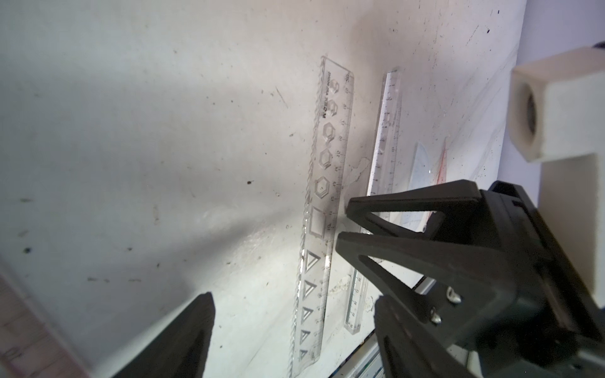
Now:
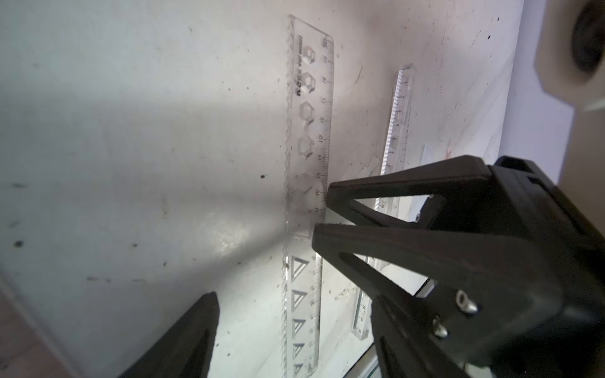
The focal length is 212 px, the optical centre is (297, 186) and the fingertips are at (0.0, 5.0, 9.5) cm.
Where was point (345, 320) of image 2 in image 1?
[337, 315]
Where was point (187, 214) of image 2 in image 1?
[178, 220]
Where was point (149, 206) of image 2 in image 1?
[142, 214]
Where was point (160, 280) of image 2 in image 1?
[154, 279]
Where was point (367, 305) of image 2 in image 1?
[359, 301]
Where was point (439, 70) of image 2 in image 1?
[431, 68]
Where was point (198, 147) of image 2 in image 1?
[188, 158]
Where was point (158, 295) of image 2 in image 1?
[152, 293]
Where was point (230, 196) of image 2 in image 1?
[218, 202]
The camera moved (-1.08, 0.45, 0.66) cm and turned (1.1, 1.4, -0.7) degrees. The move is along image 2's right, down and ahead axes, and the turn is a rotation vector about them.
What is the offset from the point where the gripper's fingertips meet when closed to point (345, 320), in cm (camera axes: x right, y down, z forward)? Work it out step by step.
In image 1: (337, 315)
Lens distortion: small, but non-square pixels can throw off triangulation
Estimated depth ~ 17.2 cm
Right of the camera ~ 3.9 cm
Down from the camera ~ 10.2 cm
From the fingertips = (right, down, depth) - fingertips = (3.9, 10.2, 17.2) - (0.0, 5.0, 9.5) = (3.9, 5.2, 7.7) cm
Between the fingers? no
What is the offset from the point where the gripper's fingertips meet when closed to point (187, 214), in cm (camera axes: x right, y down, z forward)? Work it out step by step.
In image 1: (178, 220)
Lens distortion: small
Corrected for the turn = (178, 220) rotated by (-1.1, -1.4, 0.7) degrees = (170, 223)
Shift in x = 170 - 187 = -17 px
Pixels from centre = 170 - 297 = -127 px
Depth = (focal length * move right - pixels from centre * move ahead) / shift = (212 * (-1.08) - (-127) * 0.66) / (-17) = (-228.96 - (-83.82)) / (-17) = -145.14 / (-17) = 8.5 cm
Right of the camera = (x - centre x) * depth / focal length = (187 - 297) * 8.5 / 212 = -4.4 cm
Down from the camera = (y - centre y) * depth / focal length = (214 - 186) * 8.5 / 212 = 1.1 cm
From the fingertips = (right, down, depth) - fingertips = (-4.4, 1.1, 8.5) - (0.0, 5.0, 9.5) = (-4.4, -3.9, -1.0) cm
Between the fingers? no
